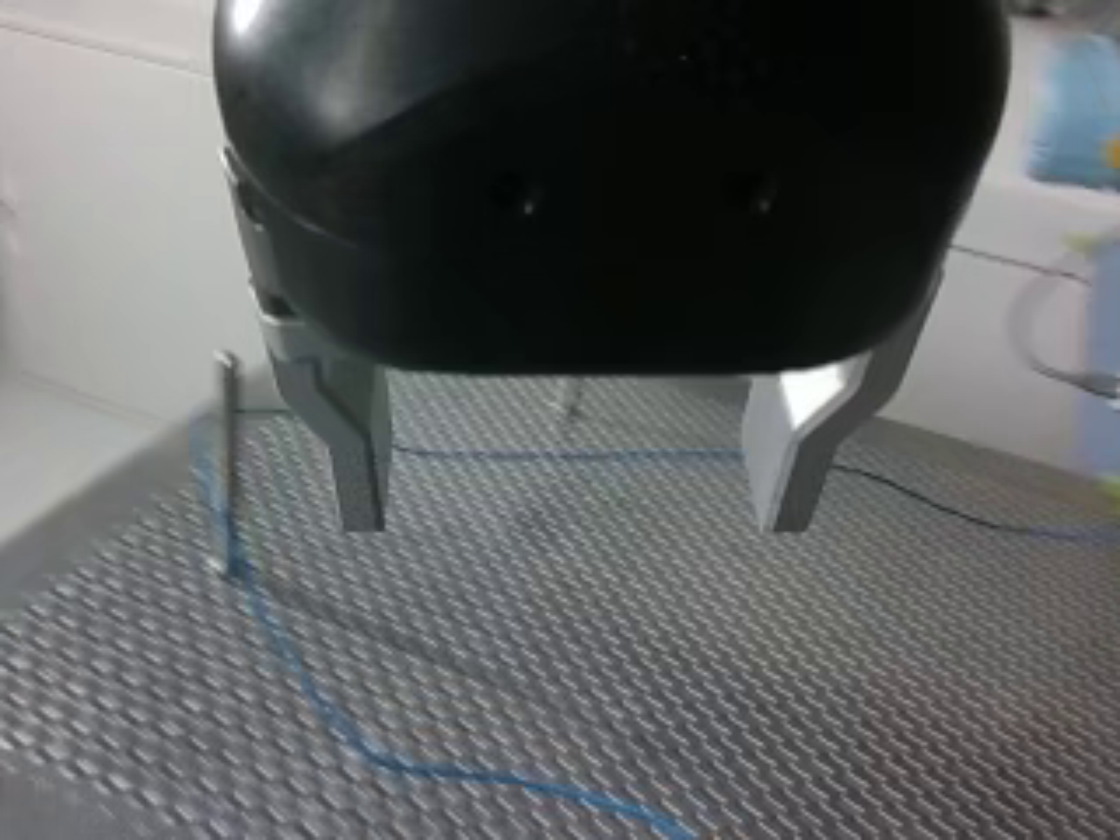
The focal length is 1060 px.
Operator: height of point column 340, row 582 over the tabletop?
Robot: 0.000 m
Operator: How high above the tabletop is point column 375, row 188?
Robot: 0.422 m
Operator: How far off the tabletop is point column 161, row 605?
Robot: 0.000 m
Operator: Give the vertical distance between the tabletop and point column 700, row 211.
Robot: 0.423 m
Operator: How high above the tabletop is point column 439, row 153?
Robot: 0.425 m
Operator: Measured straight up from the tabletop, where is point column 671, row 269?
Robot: 0.417 m
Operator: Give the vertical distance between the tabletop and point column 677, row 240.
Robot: 0.420 m
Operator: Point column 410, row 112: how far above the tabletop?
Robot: 0.428 m
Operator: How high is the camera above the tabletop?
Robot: 0.448 m
